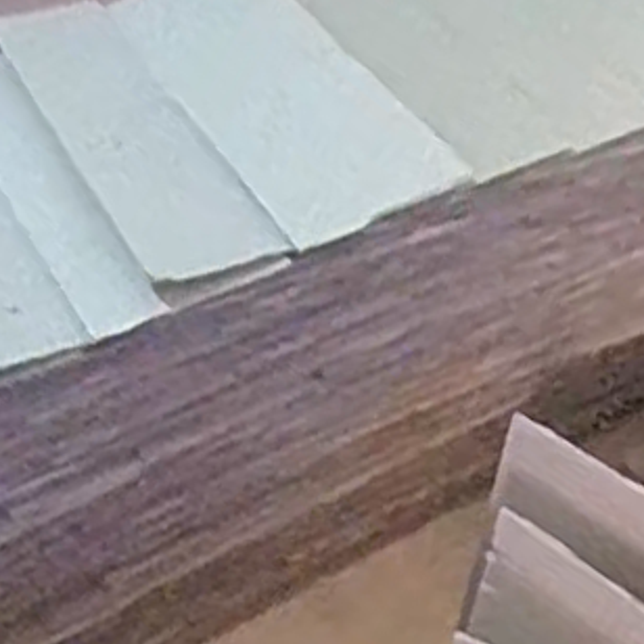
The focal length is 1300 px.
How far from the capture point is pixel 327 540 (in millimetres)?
622

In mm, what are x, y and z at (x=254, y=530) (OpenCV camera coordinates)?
(-30, 92, 576)

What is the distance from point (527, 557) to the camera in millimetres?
444

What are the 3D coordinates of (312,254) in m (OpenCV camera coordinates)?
(-0.003, -0.025, 0.471)

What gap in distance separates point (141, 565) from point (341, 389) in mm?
111

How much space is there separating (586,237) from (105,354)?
8.91 inches

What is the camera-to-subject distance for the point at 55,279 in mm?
458

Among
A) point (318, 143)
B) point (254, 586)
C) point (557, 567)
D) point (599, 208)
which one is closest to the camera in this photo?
point (557, 567)

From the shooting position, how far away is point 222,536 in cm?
56.4

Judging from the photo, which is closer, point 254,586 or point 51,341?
point 51,341

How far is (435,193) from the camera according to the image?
486 mm

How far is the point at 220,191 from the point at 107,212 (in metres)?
0.042

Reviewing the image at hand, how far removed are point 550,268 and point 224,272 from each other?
0.171m

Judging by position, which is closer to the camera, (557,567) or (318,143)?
(557,567)

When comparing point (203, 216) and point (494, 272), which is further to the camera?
point (494, 272)

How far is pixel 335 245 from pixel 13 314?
0.118 m

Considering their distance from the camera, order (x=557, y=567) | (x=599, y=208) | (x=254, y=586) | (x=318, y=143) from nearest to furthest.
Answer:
(x=557, y=567), (x=318, y=143), (x=599, y=208), (x=254, y=586)

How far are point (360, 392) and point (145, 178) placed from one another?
0.446 ft

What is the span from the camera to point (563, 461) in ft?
1.524

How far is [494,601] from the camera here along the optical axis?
461mm

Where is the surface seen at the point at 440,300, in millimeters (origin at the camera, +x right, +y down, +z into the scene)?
(49, -9, 536)

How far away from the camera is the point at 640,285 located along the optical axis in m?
0.619

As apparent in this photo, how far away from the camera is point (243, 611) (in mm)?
614
